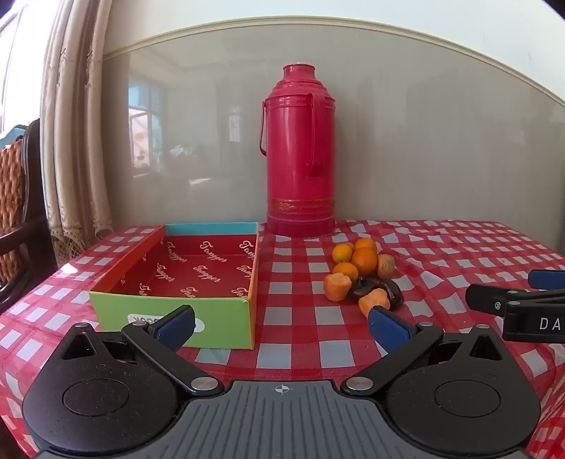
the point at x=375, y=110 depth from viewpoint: 59.0 centimetres
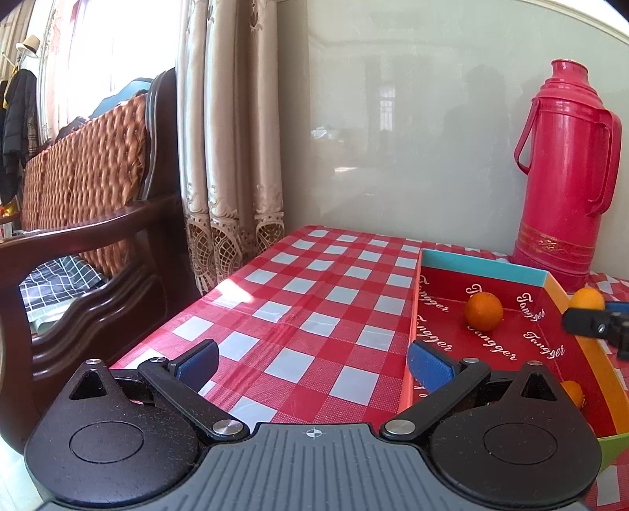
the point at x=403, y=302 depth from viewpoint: 32.4 centimetres
